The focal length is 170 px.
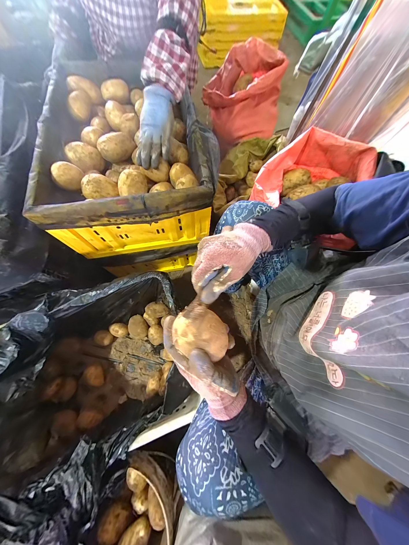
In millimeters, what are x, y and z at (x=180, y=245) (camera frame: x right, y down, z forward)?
(-81, -90, 586)

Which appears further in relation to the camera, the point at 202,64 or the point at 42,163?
the point at 202,64

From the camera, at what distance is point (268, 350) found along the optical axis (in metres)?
0.34

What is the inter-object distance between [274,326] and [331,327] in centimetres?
11.5

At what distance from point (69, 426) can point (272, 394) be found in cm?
65.2

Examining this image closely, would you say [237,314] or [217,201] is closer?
[217,201]

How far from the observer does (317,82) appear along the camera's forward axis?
1.01 m

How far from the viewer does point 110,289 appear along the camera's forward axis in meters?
0.46

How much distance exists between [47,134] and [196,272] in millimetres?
549

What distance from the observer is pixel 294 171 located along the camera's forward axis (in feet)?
1.65

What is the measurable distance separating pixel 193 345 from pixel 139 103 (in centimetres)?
65.9

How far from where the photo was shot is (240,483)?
23.9 centimetres

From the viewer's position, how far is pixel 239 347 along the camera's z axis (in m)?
0.67

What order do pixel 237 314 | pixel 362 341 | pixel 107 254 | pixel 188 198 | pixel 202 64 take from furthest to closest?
pixel 202 64
pixel 237 314
pixel 107 254
pixel 188 198
pixel 362 341

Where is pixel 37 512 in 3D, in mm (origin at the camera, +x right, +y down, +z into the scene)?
(-293, 423, 307)

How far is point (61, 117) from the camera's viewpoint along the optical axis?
19.99 inches

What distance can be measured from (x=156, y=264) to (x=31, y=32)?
5.224ft

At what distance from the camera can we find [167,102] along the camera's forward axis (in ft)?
1.34

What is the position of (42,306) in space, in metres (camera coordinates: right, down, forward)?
(-0.388, 0.082, 0.418)

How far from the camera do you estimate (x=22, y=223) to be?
0.38 meters

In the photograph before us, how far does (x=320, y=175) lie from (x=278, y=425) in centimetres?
64.7

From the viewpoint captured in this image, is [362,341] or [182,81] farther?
[182,81]

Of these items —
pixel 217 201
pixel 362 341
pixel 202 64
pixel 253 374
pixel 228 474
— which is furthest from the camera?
pixel 202 64
